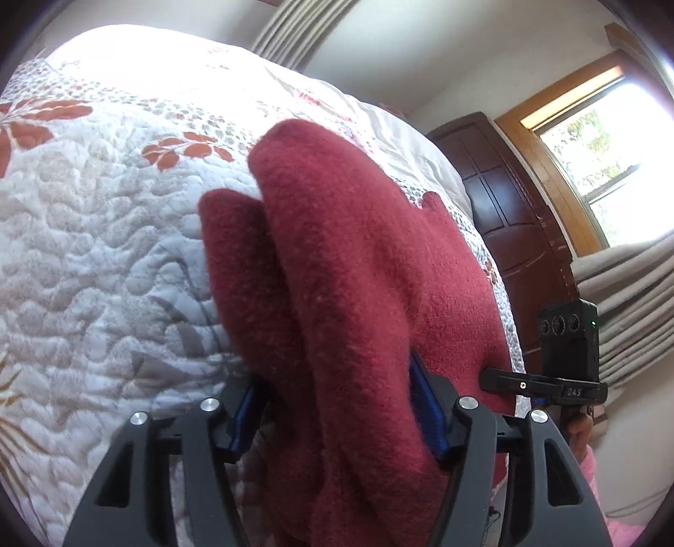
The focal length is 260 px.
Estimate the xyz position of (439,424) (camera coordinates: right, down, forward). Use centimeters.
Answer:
(3.3, 4.5, 7.0)

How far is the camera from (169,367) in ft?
0.310

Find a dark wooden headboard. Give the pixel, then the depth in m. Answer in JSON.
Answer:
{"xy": [506, 202], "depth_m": 0.980}

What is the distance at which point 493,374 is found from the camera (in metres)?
0.170

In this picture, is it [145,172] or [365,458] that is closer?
[365,458]

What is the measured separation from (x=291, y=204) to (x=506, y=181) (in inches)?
52.61

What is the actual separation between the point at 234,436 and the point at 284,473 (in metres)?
0.039

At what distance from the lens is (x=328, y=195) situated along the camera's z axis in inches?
3.42

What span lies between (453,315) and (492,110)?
1.716 meters

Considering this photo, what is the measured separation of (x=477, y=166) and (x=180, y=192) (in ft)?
4.601

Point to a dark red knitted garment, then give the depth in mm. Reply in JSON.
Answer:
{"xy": [358, 261], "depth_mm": 86}

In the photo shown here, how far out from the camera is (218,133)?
242mm

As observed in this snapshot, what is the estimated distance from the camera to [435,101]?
1.461m

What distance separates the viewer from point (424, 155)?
0.929 metres

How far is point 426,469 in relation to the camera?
0.063 m

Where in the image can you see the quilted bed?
[105, 211]

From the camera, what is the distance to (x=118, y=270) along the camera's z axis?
0.099 metres

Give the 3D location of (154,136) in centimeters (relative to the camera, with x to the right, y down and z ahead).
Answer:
(-14.5, -11.9, 14.1)

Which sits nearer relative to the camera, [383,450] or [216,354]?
[383,450]

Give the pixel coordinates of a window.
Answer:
(611,147)

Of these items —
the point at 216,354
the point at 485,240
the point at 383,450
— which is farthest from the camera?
the point at 485,240
